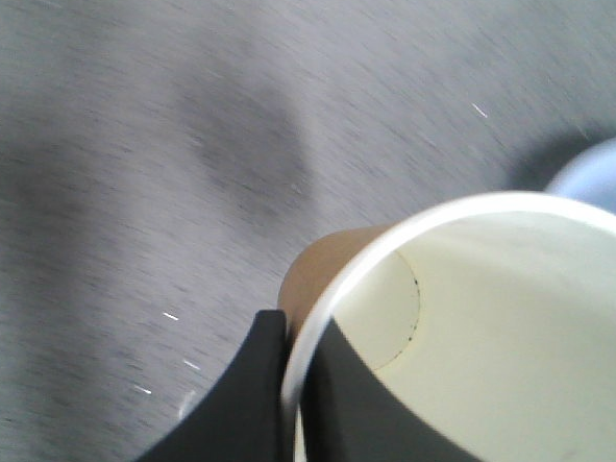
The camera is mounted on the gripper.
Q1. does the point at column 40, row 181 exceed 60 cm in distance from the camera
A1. no

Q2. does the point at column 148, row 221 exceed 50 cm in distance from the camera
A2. no

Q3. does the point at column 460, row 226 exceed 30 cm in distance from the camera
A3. no

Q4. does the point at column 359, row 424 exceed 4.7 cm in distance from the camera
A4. yes

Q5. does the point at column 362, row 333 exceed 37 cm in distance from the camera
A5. no

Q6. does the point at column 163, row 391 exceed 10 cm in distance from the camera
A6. yes

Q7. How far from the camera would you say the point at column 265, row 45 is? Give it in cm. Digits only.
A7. 33.5

